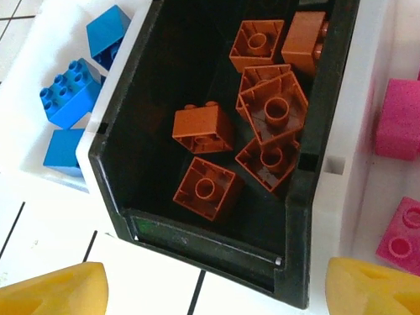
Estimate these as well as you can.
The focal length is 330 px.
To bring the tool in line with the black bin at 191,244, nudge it left.
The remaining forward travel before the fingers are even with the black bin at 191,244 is 7cm.
